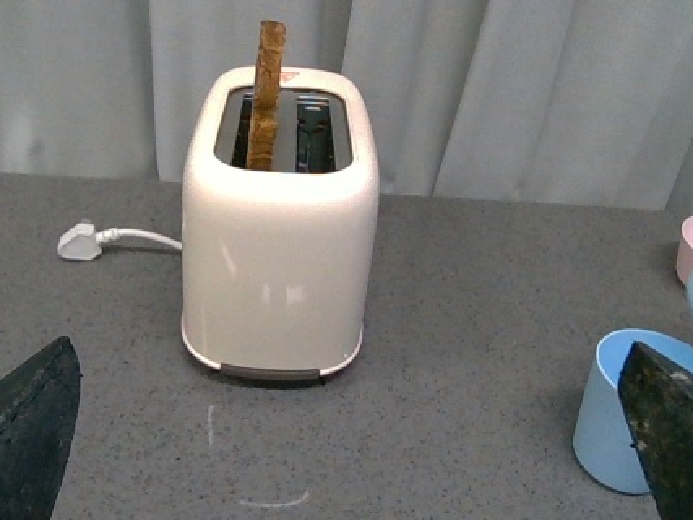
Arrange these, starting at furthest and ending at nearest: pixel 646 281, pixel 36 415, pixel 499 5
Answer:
pixel 646 281 > pixel 499 5 > pixel 36 415

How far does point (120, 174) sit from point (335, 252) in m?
0.398

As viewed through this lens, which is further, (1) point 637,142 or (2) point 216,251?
(1) point 637,142

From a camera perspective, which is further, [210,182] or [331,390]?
[331,390]

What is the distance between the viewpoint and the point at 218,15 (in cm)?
60.4

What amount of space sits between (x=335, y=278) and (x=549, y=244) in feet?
1.125

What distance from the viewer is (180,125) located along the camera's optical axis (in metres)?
0.669

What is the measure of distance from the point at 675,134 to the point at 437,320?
355 mm

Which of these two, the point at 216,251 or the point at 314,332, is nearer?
the point at 216,251

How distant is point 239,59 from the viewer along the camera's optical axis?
63.0 cm

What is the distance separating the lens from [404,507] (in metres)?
0.403

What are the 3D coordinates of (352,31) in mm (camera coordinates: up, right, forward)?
(215, 6, 608)

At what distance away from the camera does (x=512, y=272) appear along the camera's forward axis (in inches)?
24.95

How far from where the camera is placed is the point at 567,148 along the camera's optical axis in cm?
70.9

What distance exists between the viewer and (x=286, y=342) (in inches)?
17.34

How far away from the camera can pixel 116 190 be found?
678mm

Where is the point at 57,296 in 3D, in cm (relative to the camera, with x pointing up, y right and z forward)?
(-3.1, -24.2, 52.4)

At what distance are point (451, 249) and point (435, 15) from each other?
0.742ft

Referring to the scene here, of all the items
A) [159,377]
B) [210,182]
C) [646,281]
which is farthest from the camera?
[646,281]

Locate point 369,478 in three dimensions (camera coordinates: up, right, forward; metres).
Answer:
(-0.138, 0.014, 0.417)

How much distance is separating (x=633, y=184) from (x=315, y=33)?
0.387 meters

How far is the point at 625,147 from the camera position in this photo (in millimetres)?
707

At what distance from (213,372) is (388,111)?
0.339 m
